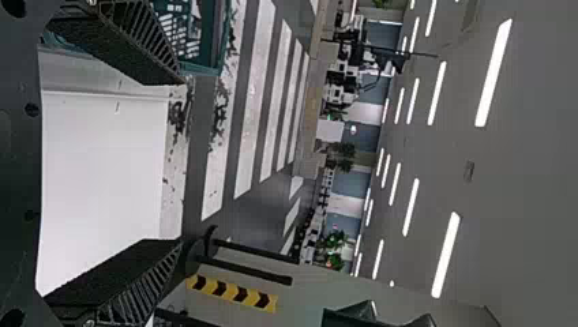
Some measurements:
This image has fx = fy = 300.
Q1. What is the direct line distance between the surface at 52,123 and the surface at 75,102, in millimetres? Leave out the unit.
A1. 44

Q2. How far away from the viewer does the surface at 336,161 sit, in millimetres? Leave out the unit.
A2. 14160

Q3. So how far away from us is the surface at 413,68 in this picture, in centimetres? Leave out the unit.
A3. 898.4

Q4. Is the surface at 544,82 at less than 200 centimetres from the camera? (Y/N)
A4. N

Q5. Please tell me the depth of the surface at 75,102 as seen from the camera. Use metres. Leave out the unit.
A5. 0.414

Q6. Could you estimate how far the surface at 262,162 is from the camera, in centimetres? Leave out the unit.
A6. 419.9

